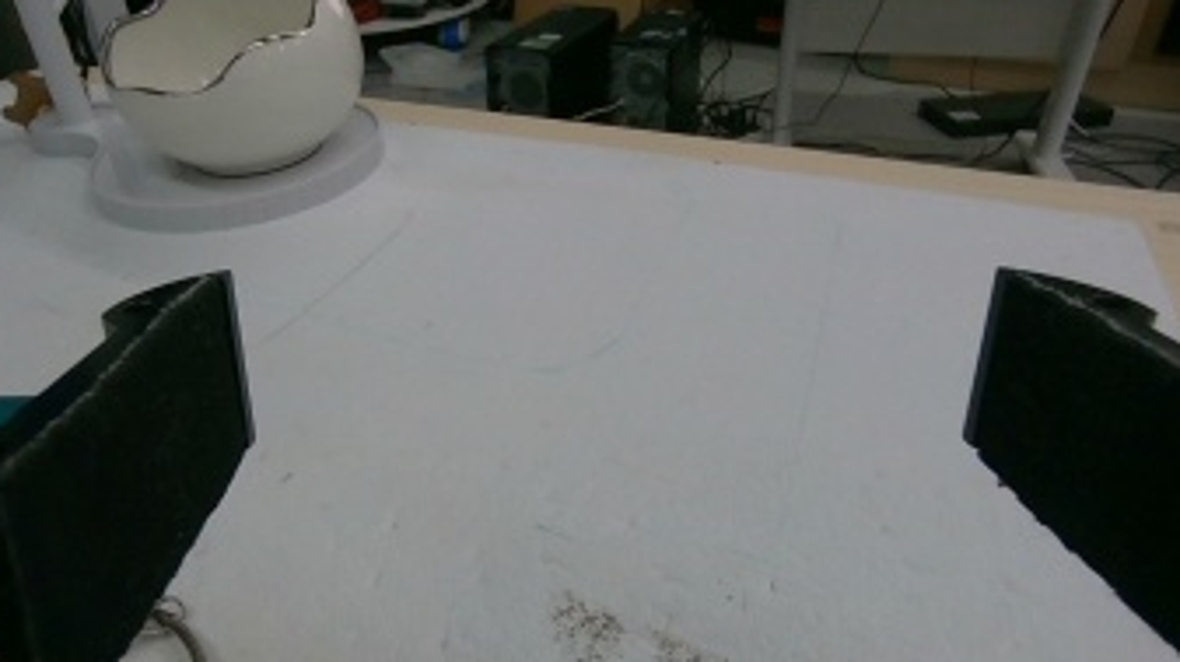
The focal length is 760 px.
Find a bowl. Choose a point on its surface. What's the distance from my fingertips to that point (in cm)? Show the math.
Where the fingertips would meet: at (585, 313), depth ≈ 11.2 cm
Bowl: at (232, 68), depth ≈ 36.1 cm
Ahead = object depth - fingertip depth = 36.1 - 11.2 = 24.9 cm
Right of the fingertips ≈ -14.8 cm
Down from the fingertips ≈ -10.2 cm
Straight-line distance = √(ahead² + right² + down²) = √(24.9² + (-14.8)² + (-10.2)²) = 30.7 cm
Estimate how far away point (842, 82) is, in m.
2.29
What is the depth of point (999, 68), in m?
2.06
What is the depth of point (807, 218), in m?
0.36
